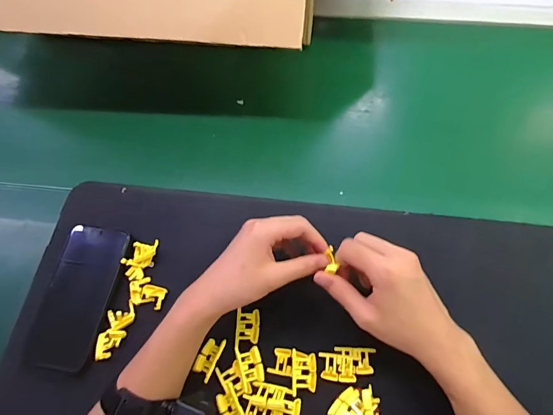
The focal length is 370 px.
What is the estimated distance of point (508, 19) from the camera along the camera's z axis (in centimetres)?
68.2

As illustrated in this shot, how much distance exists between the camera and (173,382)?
0.36 metres

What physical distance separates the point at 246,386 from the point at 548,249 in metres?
0.53

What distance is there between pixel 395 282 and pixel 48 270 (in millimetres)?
402

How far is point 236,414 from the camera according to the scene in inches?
14.85

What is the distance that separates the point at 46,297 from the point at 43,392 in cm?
10.0

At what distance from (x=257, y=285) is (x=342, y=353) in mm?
125

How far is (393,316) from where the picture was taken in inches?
13.51

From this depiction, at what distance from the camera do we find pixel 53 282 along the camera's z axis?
0.45m

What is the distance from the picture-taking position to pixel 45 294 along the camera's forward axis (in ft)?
1.45

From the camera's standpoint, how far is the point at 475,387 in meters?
0.32

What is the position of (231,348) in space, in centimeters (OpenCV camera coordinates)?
(-4.9, 15.5, 41.1)

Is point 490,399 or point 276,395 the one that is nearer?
point 490,399

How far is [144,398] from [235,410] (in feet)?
0.30

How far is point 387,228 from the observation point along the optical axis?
46.4cm

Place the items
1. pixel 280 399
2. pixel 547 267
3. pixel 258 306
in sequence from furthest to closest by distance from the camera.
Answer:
pixel 547 267 → pixel 258 306 → pixel 280 399

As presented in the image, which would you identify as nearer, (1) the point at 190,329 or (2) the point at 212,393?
(1) the point at 190,329

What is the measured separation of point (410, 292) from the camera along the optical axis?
340 millimetres

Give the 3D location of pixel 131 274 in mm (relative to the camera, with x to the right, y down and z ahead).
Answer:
(-172, 79, 448)

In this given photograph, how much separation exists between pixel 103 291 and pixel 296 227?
242mm

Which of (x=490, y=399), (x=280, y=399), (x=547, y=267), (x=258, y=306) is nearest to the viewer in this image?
(x=490, y=399)

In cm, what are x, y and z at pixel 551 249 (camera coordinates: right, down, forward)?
(44.5, 6.8, 58.2)

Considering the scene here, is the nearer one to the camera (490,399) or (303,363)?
(490,399)
